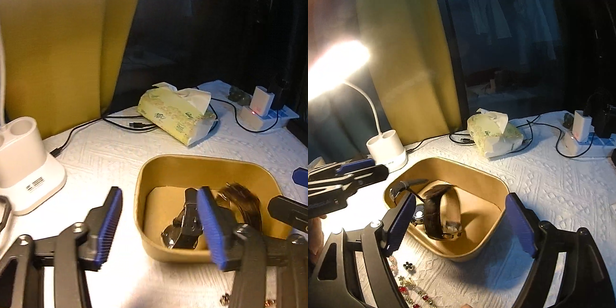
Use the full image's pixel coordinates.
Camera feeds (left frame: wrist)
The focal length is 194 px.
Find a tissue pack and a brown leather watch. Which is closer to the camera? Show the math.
Tissue pack: at (178, 117), depth ≈ 30.4 cm
Brown leather watch: at (244, 201), depth ≈ 16.7 cm
Depths: 16.7 < 30.4
Closer: brown leather watch
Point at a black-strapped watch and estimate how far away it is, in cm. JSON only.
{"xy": [184, 230], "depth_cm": 13.6}
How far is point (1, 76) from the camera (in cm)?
14.9
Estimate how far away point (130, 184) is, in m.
0.249
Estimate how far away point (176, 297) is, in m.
0.139
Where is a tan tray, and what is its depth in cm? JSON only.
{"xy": [228, 163], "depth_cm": 22.4}
